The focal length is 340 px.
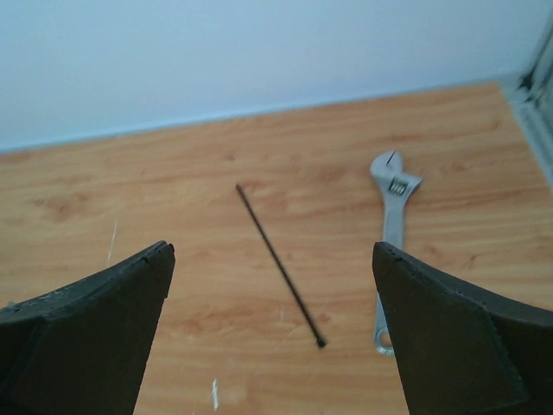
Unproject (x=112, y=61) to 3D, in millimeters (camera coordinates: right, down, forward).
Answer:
(-252, -224, 521)

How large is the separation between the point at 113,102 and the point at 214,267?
14.62 inches

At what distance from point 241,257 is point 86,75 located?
0.402 m

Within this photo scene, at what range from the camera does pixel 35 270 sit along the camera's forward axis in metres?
0.482

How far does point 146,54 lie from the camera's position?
0.506 metres

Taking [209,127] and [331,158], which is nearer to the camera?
[331,158]

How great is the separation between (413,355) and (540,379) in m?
0.051

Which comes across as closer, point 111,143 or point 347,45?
point 347,45

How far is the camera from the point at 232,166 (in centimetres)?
51.0

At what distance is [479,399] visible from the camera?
0.073m

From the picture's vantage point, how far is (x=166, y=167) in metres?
0.541

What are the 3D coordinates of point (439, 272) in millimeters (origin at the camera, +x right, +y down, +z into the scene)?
(52, 21, 104)

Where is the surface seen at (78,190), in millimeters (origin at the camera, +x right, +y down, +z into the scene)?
(-328, -25, 558)

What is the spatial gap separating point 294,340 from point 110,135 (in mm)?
509

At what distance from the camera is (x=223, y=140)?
547mm

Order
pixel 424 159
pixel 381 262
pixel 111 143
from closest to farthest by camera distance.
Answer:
pixel 381 262 < pixel 424 159 < pixel 111 143

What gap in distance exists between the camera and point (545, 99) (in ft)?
1.575

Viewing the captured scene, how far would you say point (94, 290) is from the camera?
0.088 m

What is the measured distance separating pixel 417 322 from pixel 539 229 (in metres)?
0.352

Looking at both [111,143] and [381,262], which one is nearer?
[381,262]

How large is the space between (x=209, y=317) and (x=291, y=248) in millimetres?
125

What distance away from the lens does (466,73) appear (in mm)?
507

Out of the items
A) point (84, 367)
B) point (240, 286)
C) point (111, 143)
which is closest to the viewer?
point (84, 367)
